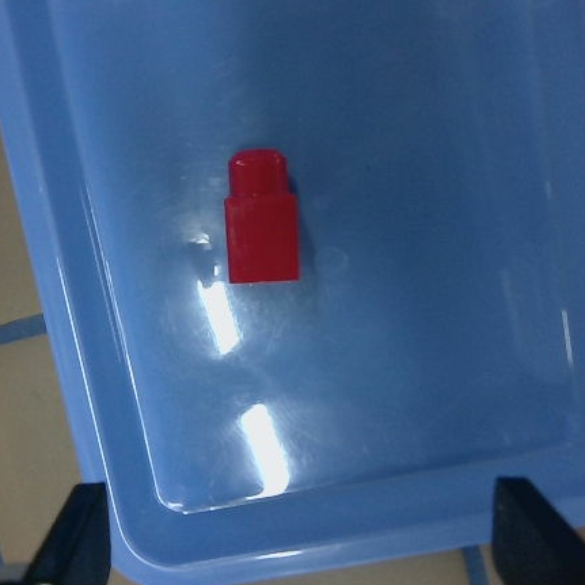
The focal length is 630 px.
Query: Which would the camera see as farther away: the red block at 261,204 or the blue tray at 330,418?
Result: The blue tray
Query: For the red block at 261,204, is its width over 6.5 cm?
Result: Nope
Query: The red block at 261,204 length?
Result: 5.8 cm
